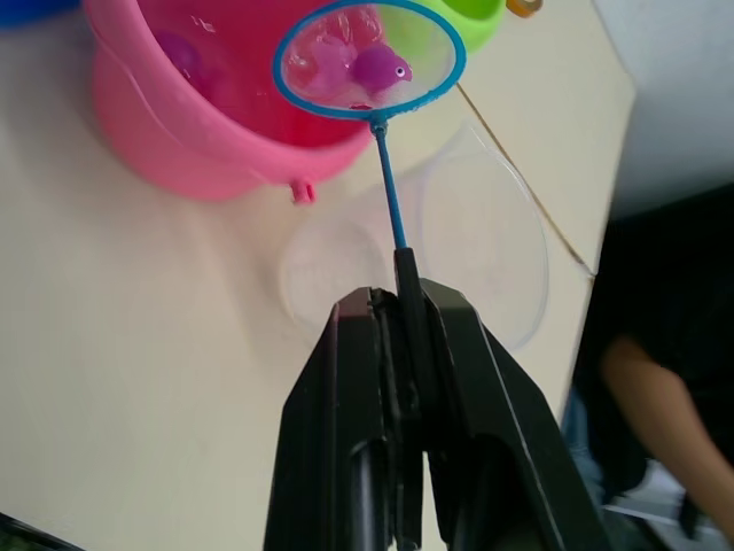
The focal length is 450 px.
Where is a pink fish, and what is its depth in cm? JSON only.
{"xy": [379, 68], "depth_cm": 17.1}
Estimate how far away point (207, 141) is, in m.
0.147
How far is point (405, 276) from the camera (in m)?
0.084
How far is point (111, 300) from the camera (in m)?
0.189
